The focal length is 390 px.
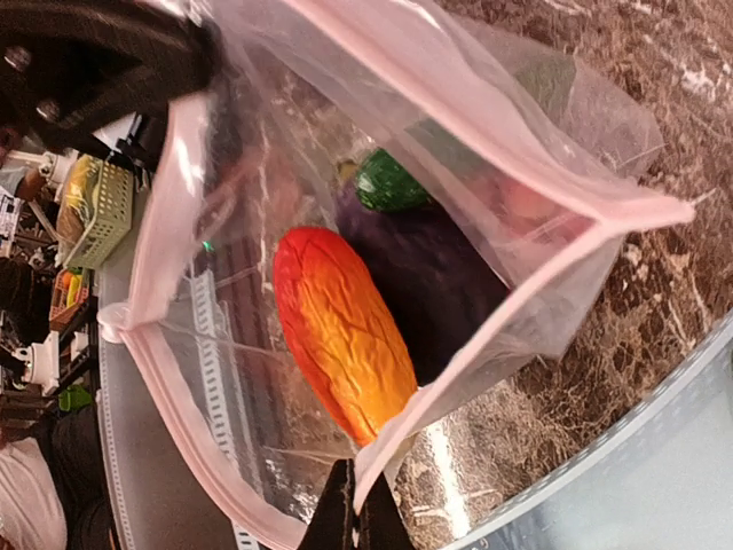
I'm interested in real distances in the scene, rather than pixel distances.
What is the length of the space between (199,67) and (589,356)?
10.41 inches

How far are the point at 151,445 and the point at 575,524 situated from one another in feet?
1.804

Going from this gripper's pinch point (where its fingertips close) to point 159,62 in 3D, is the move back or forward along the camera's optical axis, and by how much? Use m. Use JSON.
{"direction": "back", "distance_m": 0.024}

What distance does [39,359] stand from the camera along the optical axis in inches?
30.09

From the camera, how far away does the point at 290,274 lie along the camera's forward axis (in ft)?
0.555

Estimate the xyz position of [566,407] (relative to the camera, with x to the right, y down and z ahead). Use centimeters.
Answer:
(14.2, 8.9, 22.9)

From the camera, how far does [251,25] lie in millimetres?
71

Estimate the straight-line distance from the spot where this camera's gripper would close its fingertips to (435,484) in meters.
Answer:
0.214

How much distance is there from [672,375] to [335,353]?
0.211m

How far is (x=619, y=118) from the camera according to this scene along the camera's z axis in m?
0.237

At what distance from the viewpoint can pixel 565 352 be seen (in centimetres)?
23.7

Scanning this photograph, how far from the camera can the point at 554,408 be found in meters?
0.233

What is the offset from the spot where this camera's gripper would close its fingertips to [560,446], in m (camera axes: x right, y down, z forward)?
(0.138, 0.064, 0.131)

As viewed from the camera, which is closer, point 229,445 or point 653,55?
point 653,55

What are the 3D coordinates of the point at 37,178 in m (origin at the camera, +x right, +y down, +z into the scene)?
(-1.108, -0.339, 1.023)

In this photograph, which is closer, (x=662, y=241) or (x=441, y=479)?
(x=662, y=241)

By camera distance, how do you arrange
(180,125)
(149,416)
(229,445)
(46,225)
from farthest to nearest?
(46,225) > (149,416) > (229,445) > (180,125)

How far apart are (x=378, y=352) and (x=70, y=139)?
0.131m

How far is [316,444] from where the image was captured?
13.23 inches

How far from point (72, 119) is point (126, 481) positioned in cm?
67.9

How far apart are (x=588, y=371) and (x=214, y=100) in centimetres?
25.9

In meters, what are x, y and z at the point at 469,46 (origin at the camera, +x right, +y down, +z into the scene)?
(0.106, -0.216, 0.317)

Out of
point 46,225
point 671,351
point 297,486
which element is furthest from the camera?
point 46,225

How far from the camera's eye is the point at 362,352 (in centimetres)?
14.4

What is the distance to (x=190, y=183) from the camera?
10.4 centimetres

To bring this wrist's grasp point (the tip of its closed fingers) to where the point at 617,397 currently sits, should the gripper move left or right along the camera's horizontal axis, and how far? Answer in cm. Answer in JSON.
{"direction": "right", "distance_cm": 17.2}
